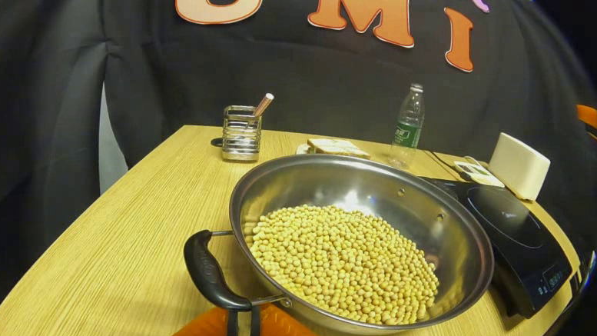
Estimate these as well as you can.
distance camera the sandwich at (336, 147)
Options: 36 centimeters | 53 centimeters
53 centimeters
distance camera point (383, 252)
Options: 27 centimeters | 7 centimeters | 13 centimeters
27 centimeters
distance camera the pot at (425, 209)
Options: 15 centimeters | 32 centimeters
32 centimeters
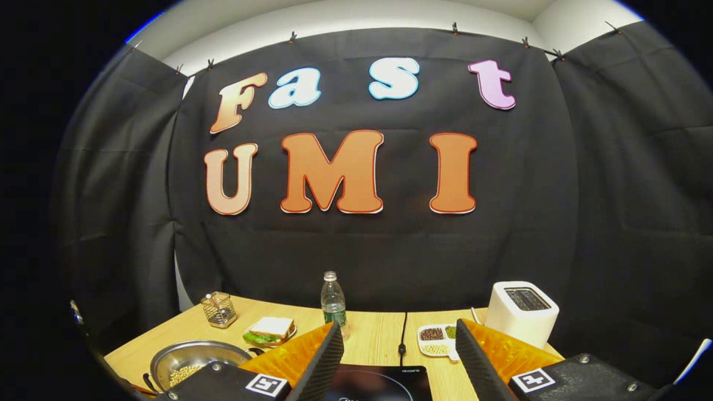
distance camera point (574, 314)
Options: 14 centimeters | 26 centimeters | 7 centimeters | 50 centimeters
50 centimeters
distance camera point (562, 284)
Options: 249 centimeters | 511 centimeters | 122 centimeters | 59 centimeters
59 centimeters
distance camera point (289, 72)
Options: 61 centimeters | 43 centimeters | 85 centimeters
85 centimeters
